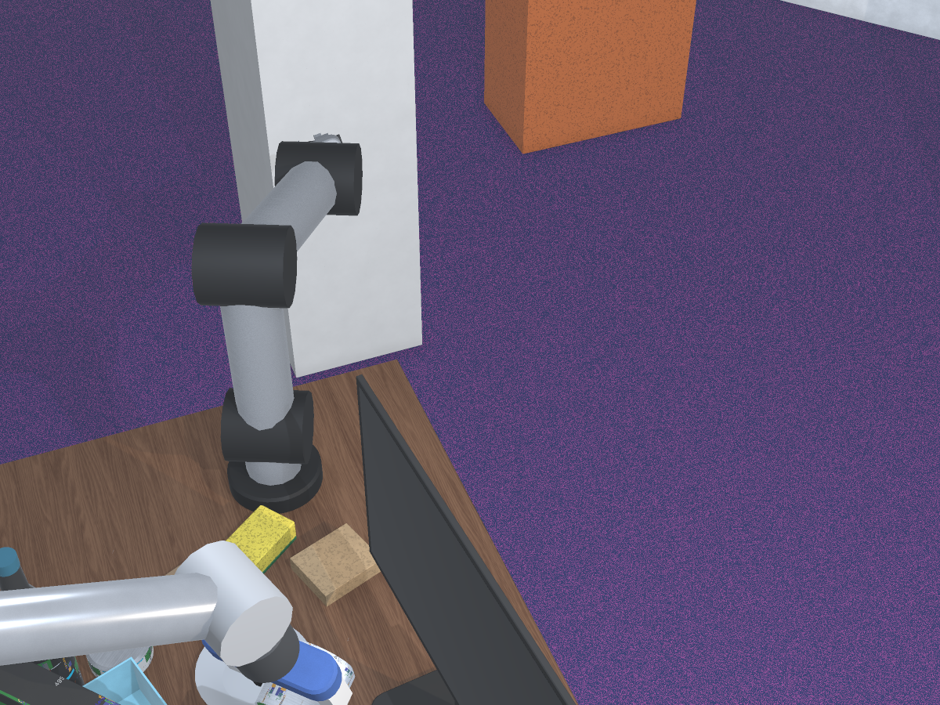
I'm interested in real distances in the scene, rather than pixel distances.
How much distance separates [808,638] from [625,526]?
442 millimetres

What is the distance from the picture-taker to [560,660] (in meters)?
2.541

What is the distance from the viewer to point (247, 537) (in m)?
1.863

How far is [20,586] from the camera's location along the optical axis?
1.528 metres

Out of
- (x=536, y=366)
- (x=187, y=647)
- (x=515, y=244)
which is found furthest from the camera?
(x=515, y=244)

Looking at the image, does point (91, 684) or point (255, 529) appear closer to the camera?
point (91, 684)

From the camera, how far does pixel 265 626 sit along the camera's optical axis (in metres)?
1.095

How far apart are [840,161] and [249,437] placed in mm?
2480

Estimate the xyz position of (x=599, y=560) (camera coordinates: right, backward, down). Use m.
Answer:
(0.271, -2.722, 0.434)

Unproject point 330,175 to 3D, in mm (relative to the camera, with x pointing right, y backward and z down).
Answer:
(-206, -1917, -261)

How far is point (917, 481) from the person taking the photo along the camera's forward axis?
2887 millimetres

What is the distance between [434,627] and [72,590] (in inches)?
25.17

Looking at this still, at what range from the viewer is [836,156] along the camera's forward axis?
12.532 feet

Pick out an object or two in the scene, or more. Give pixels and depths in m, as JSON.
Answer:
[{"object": "box", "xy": [335, 564], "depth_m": 1.844}]

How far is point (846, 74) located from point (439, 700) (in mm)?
3065

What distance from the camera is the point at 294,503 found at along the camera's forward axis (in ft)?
6.357

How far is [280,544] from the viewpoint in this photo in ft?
6.144

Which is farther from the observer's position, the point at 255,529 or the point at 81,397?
the point at 81,397
